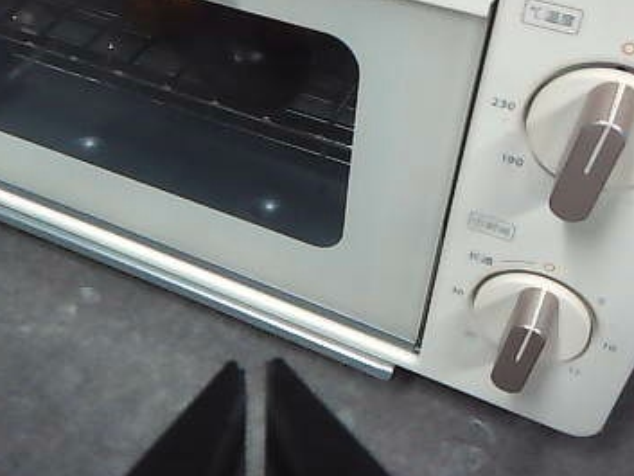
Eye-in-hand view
Q: How far away does point (566, 458) sit from the point where this was shot, in cm? Reply in plain English.
A: The image puts point (566, 458) at a depth of 31.6 cm.
Q: Along the viewing direction, how far away is point (299, 264), in cm? Reply in plain English.
A: The distance between the lens and point (299, 264) is 30.0 cm.
Q: Checking: how far is point (356, 151) from my camera right now, in cm? Reply in plain English.
A: Looking through the camera, point (356, 151) is about 25.0 cm away.
Q: In three-dimensional space, how far apart are point (464, 158) and point (552, 326), in cm? Reply in plain English.
A: The 3D distance between point (464, 158) and point (552, 326) comes to 6.2 cm.
